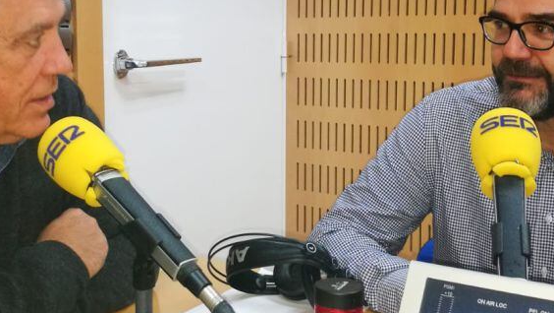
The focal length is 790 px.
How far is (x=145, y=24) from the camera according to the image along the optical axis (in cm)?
310

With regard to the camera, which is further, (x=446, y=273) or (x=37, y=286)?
(x=37, y=286)

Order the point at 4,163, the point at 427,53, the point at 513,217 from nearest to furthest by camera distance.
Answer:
the point at 513,217 < the point at 4,163 < the point at 427,53

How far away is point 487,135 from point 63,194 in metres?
1.01

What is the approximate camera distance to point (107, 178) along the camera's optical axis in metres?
1.22

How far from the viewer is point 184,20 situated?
3292mm

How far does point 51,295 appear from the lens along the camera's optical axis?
141cm

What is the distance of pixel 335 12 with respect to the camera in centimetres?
372

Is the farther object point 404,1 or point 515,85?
point 404,1

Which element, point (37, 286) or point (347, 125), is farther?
point (347, 125)

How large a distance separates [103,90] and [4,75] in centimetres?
141

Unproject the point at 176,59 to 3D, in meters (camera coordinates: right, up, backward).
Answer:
(-0.41, 0.40, -3.21)

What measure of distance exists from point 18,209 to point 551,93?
1248 millimetres

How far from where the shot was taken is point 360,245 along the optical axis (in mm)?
1841

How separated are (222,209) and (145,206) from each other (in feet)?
8.15

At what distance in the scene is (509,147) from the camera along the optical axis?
1.08 meters

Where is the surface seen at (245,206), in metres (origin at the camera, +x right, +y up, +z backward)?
(-0.15, -0.24, -3.80)

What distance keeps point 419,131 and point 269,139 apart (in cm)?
182

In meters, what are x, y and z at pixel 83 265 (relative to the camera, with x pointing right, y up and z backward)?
(-0.37, -0.21, -1.51)

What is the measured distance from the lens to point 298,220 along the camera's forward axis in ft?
13.2

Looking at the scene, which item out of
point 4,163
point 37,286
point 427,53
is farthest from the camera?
point 427,53

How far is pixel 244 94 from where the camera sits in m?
3.70

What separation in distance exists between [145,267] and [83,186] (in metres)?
0.16
